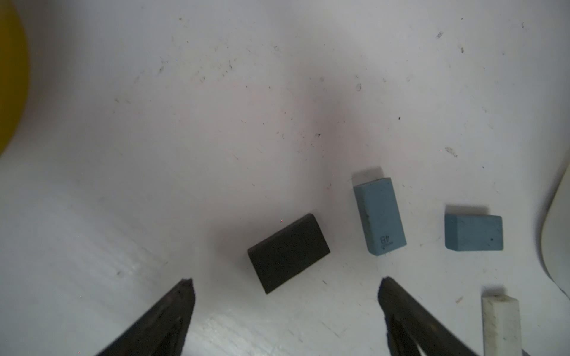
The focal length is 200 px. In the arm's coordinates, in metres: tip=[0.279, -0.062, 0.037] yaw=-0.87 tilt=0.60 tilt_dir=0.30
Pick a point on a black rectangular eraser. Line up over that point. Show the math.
Black rectangular eraser: at (280, 257)
Spot straight below the gripper: (274, 270)
Gap right in the image ≈ 0.003 m
Gap up in the image ≈ 0.007 m
Image right, in the arm's axes = (cos(yaw), sin(yaw)) = (cos(-0.87), sin(-0.87)) = (0.645, -0.764)
Image up, in the arm's axes = (-sin(yaw), cos(yaw)) = (0.764, 0.645)
Move = gap right × image right + gap up × image up = 0.003 × (0.645, -0.764) + 0.007 × (0.764, 0.645) = (0.007, 0.002) m
Goal = tip + move = (0.279, -0.062) + (0.007, 0.002) = (0.286, -0.060) m
Distance to move = √(0.007² + 0.002²) = 0.007 m
Already lined up (within 0.02 m)? 0.007 < 0.02, so yes
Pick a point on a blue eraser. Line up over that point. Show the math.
Blue eraser: at (375, 194)
Spot straight below the gripper: (274, 270)
Gap right in the image ≈ 0.067 m
Gap up in the image ≈ 0.039 m
Image right, in the arm's axes = (cos(yaw), sin(yaw)) = (cos(-0.87), sin(-0.87)) = (0.645, -0.764)
Image up, in the arm's axes = (-sin(yaw), cos(yaw)) = (0.764, 0.645)
Move = gap right × image right + gap up × image up = 0.067 × (0.645, -0.764) + 0.039 × (0.764, 0.645) = (0.073, -0.026) m
Goal = tip + move = (0.279, -0.062) + (0.073, -0.026) = (0.352, -0.088) m
Distance to move = √(0.073² + (-0.026)²) = 0.077 m
Already lined up (within 0.02 m)? 0.077 ≥ 0.02, so no
